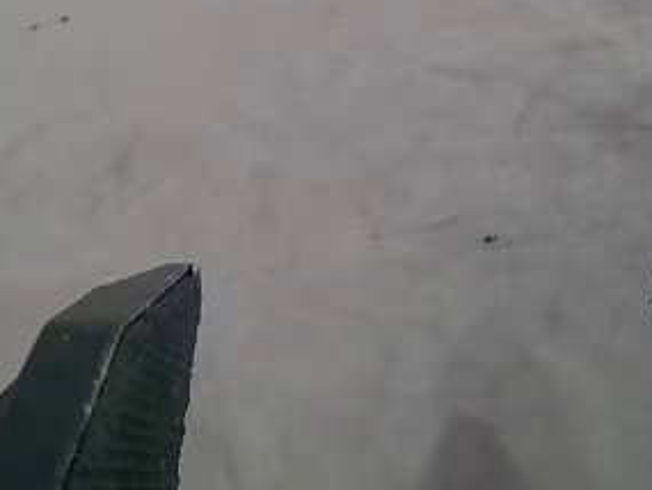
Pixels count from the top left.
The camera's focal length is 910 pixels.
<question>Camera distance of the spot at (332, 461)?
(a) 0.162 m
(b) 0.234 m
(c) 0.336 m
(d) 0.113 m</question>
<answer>(d) 0.113 m</answer>
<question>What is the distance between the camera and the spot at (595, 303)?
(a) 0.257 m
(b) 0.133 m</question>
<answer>(b) 0.133 m</answer>
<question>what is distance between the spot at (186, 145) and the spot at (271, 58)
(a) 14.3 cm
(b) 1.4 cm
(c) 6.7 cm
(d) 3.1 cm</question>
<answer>(d) 3.1 cm</answer>
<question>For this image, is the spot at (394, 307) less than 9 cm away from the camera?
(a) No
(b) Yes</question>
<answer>(a) No</answer>
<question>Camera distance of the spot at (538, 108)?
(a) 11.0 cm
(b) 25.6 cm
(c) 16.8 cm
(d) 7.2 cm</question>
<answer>(c) 16.8 cm</answer>
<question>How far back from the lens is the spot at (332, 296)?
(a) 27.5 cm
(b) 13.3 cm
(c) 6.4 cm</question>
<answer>(b) 13.3 cm</answer>
